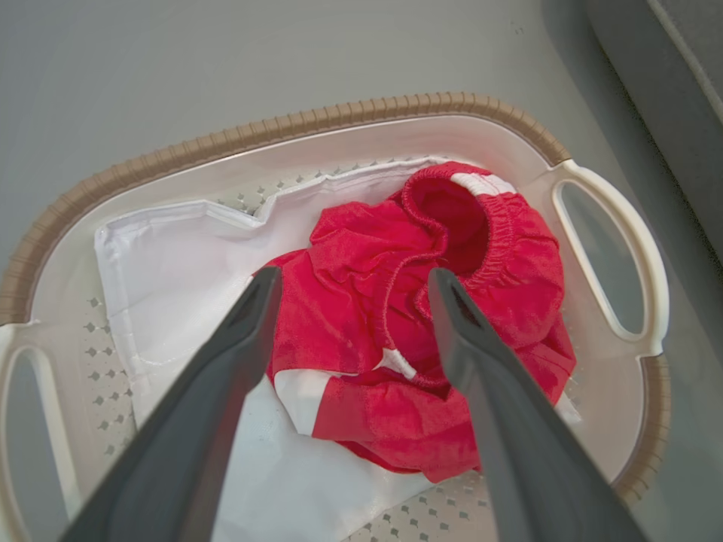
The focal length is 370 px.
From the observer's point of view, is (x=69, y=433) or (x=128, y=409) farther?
(x=128, y=409)

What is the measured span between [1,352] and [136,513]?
0.434ft

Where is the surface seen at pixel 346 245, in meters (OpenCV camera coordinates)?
(-0.009, -0.016, 0.234)

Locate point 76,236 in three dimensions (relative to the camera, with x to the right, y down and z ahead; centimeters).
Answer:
(-12.9, -1.6, 15.8)

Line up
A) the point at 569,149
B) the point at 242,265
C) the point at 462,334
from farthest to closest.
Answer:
the point at 569,149 → the point at 242,265 → the point at 462,334

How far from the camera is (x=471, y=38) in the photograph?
41.0 cm

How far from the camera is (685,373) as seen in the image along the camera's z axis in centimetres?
38.2

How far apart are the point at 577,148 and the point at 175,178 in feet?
1.369

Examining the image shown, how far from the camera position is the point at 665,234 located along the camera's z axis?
0.415 metres

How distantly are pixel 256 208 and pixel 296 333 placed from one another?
0.273ft

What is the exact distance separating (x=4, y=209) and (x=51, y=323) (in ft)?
0.682

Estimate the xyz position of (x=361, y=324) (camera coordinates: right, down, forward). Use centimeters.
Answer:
(0.0, 3.4, 23.9)

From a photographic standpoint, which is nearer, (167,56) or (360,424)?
(360,424)

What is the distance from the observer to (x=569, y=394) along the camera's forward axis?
0.780 feet

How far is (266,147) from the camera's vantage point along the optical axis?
0.185 meters

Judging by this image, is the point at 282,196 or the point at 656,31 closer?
the point at 282,196

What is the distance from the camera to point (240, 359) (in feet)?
0.255

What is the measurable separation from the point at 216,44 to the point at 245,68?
1.52 inches

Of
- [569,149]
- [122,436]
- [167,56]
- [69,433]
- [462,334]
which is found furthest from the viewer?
[569,149]

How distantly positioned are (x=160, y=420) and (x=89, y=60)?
0.395 meters

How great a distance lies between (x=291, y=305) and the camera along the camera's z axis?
230 mm

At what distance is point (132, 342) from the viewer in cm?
21.3

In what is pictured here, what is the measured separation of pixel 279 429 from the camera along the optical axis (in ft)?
0.764
